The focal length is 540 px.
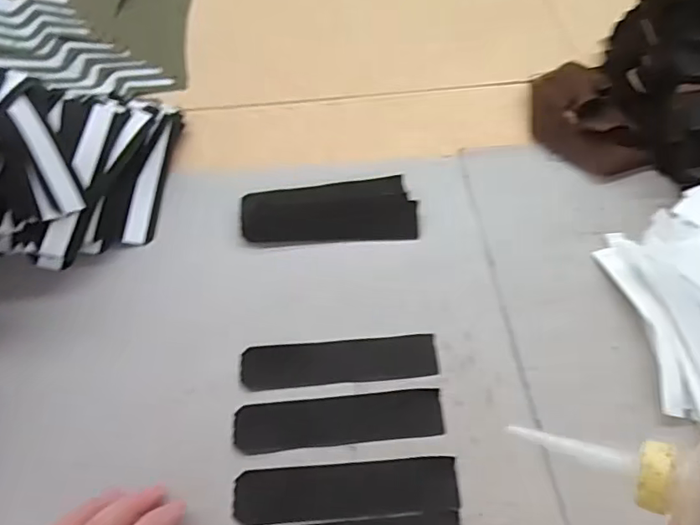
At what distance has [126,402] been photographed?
375 millimetres

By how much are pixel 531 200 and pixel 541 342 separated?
0.134 m

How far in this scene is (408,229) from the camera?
451 millimetres

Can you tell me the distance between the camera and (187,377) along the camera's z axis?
38.2cm

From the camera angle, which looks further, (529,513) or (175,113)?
(175,113)

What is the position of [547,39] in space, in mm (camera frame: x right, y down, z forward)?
(215, -242, 579)

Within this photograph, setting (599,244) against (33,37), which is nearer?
(599,244)

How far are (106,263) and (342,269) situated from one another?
0.189 m

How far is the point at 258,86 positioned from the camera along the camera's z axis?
0.566 metres

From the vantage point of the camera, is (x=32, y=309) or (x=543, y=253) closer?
(x=32, y=309)

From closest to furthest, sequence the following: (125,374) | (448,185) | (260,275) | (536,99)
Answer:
(125,374) → (260,275) → (448,185) → (536,99)

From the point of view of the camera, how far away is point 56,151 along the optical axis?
16.42 inches

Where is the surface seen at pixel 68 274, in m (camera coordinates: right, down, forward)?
(-0.217, 0.009, 0.416)

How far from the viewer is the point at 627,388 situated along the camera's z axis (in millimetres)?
371

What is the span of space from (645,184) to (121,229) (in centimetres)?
45.1

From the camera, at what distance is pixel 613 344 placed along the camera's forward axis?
1.280ft

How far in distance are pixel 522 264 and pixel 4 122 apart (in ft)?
1.359

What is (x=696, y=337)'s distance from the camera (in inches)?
14.98

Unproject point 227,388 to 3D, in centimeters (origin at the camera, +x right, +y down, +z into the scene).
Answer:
(-8.5, 8.7, 37.7)

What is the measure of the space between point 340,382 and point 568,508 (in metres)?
0.163

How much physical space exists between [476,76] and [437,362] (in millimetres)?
318

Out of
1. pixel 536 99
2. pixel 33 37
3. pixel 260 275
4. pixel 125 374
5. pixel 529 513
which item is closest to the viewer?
pixel 529 513

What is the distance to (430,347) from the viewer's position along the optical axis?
1.292 ft
